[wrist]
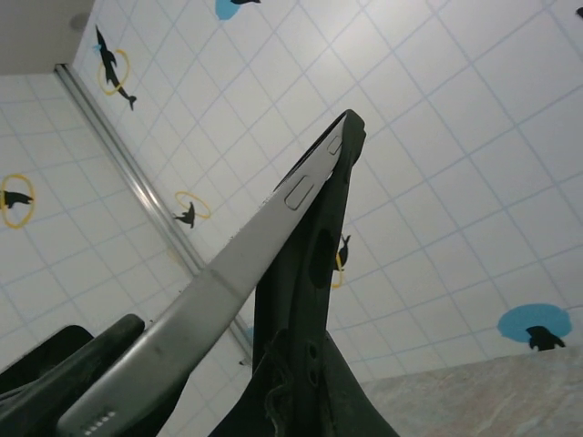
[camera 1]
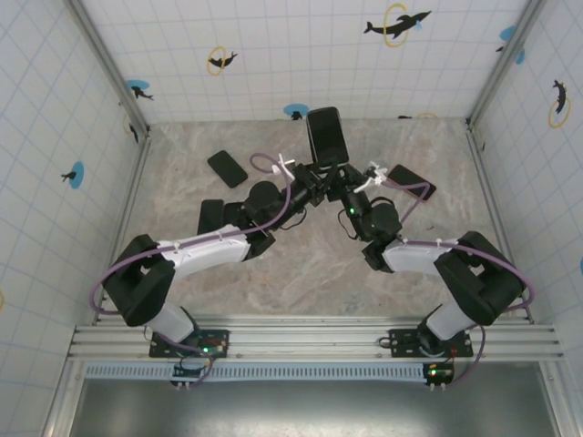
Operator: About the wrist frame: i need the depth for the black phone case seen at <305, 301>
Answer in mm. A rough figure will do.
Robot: 88 millimetres.
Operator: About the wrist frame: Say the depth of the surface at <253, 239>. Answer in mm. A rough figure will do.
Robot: About 78 millimetres.
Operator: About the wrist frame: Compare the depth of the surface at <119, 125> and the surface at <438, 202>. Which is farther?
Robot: The surface at <119, 125> is further away.
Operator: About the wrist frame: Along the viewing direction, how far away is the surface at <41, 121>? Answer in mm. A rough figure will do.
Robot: Somewhere near 761 millimetres.
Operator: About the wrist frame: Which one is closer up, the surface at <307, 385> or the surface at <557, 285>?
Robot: The closer one is the surface at <307, 385>.
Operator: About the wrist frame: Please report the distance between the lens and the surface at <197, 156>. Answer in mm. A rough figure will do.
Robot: Looks like 723 millimetres.
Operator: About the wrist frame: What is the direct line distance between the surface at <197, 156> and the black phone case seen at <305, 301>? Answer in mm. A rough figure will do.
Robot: Looks like 682 millimetres.
